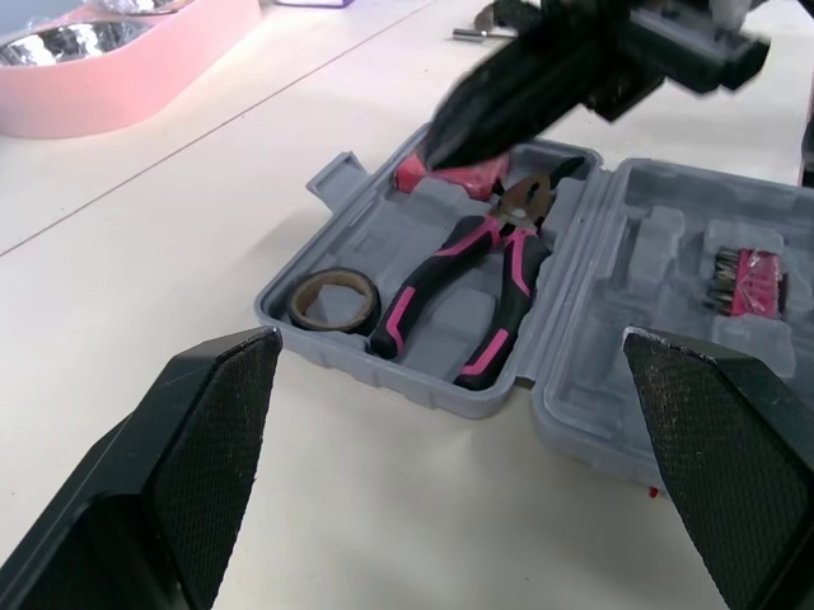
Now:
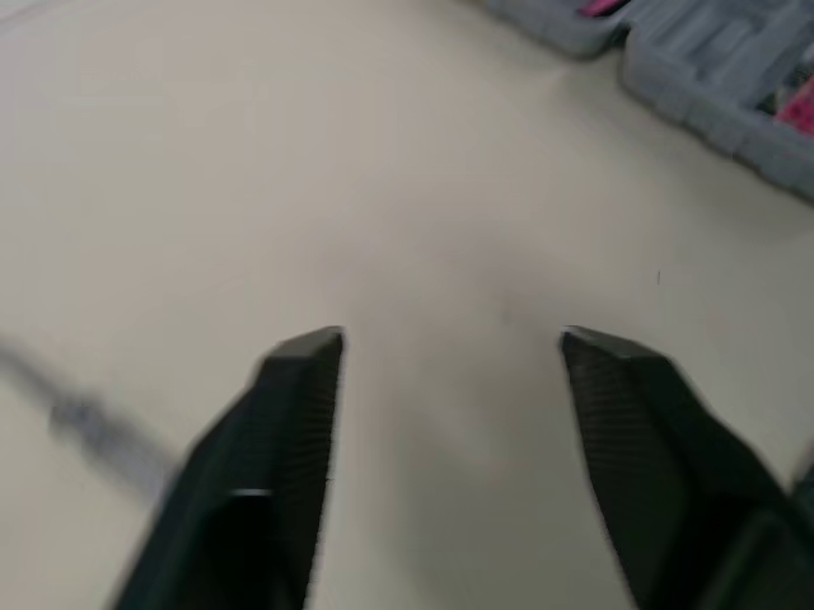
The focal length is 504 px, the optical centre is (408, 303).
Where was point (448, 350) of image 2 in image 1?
out of view
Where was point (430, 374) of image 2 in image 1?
out of view
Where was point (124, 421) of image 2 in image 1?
out of view
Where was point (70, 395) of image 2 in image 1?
out of view
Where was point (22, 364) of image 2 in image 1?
out of view
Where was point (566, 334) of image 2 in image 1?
on the gripper
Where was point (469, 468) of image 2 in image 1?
out of view
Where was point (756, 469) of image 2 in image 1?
on the gripper
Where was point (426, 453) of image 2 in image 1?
out of view
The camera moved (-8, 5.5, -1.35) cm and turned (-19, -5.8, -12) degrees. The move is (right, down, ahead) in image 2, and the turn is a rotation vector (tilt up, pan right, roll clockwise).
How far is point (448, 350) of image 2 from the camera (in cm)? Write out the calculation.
Match in image 1: out of view, so can't triangulate
Depth by eye ≈ 16.5 cm
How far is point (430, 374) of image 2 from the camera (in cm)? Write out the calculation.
Match in image 1: out of view, so can't triangulate
Depth by eye ≈ 15.9 cm
